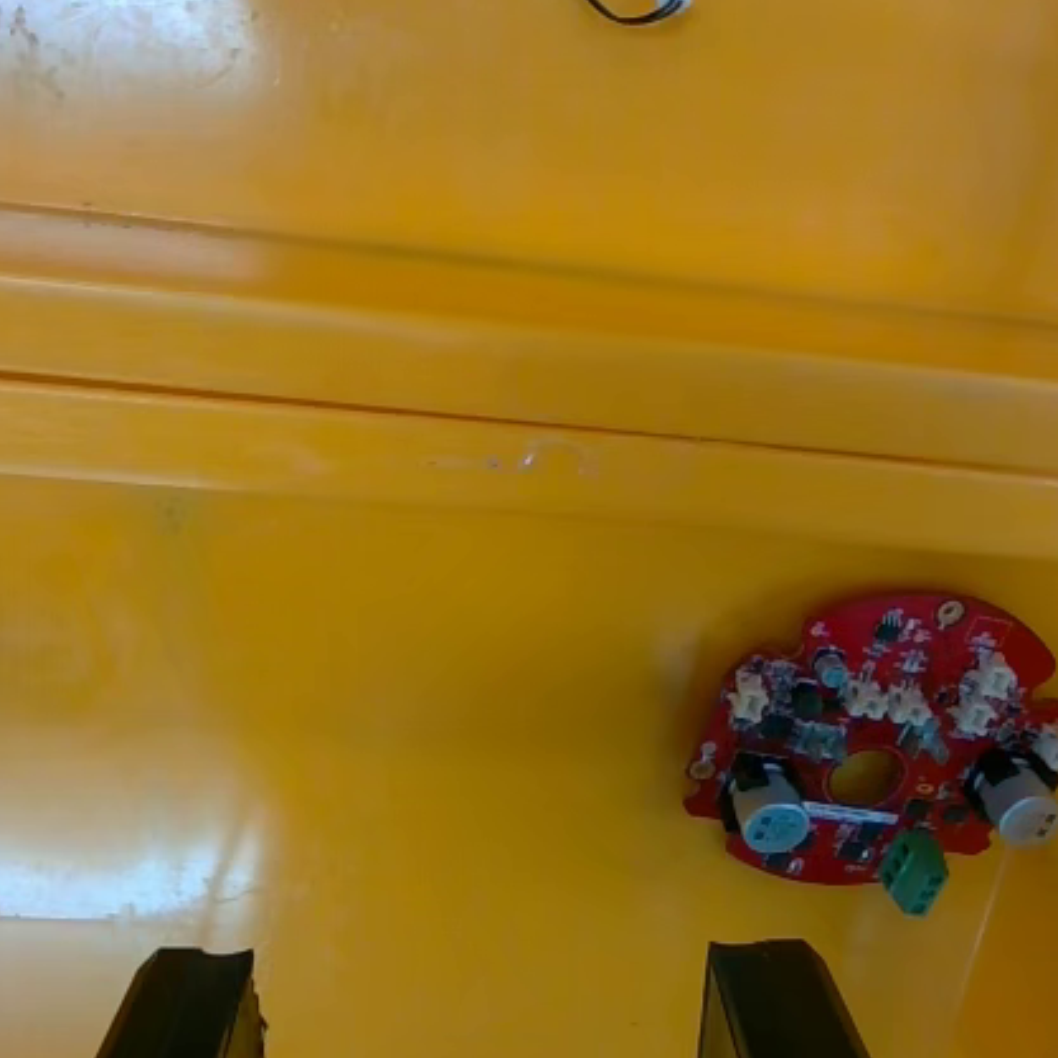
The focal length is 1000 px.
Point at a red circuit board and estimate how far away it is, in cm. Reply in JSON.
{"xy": [942, 663], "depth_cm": 23.6}
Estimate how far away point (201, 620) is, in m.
0.231
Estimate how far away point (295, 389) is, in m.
0.152
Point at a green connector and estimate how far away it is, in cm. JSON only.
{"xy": [912, 871], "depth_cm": 25.5}
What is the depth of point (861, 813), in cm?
25.5
